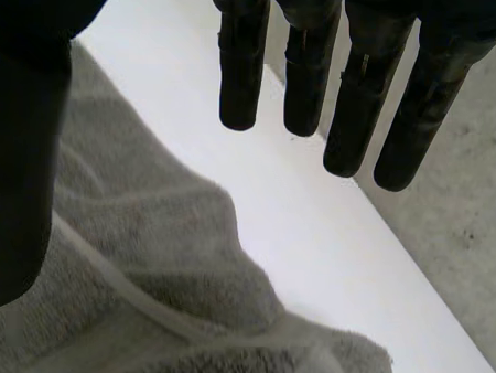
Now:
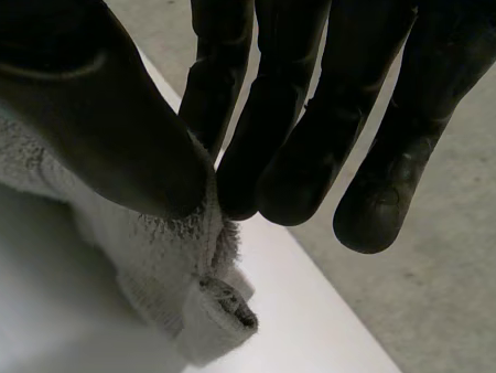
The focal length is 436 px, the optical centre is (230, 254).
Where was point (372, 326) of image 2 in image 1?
out of view
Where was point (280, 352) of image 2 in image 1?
out of view
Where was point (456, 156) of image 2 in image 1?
out of view
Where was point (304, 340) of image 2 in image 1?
out of view
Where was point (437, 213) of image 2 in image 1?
out of view
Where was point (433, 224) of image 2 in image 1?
out of view
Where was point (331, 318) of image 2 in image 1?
out of view
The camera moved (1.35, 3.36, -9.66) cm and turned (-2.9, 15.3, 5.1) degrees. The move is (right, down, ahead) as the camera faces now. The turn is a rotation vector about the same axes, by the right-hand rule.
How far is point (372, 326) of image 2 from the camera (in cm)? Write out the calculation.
Match in image 1: out of view, so can't triangulate
Depth ≈ 69.5 cm
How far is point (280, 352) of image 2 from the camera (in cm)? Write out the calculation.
Match in image 1: out of view, so can't triangulate
Depth ≈ 46.5 cm
